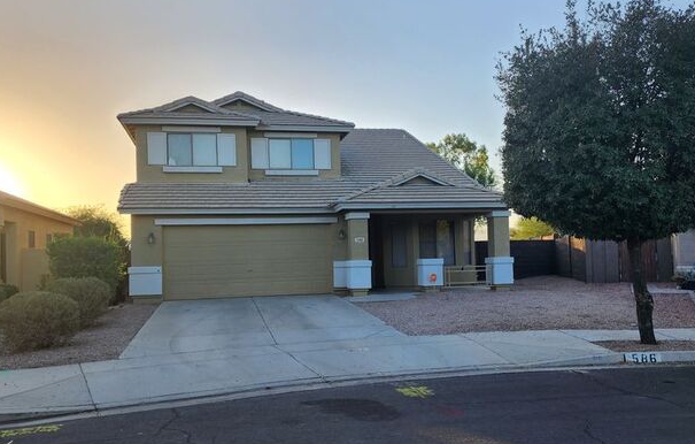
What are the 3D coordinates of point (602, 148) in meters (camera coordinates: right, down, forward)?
(4.01, -1.15, 10.22)

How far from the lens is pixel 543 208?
1143 centimetres

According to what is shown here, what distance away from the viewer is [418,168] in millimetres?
23546

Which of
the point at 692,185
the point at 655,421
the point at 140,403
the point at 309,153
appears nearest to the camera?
the point at 655,421

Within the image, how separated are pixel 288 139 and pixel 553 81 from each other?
43.4 ft

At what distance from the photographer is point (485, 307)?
16370 mm

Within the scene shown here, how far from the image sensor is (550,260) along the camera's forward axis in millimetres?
27483

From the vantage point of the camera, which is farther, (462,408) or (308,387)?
(308,387)

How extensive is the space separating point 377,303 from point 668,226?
875 cm

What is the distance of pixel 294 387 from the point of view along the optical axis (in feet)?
30.2

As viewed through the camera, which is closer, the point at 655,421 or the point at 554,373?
the point at 655,421

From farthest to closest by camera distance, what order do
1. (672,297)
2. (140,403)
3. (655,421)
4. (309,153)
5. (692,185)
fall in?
1. (309,153)
2. (672,297)
3. (692,185)
4. (140,403)
5. (655,421)

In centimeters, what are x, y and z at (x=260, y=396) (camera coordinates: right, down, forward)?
(-117, 233, 870)

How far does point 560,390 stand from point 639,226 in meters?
3.76

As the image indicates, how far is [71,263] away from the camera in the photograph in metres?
16.9

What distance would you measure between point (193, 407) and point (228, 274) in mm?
12743

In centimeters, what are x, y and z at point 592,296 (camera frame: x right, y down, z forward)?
(717, 217, 1902)

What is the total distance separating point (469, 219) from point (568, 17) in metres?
12.6

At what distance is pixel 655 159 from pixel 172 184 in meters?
15.1

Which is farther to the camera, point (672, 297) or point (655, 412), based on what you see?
point (672, 297)

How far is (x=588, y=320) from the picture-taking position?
1440 cm

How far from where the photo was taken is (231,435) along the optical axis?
6746 millimetres

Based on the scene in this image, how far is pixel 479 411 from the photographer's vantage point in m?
7.50
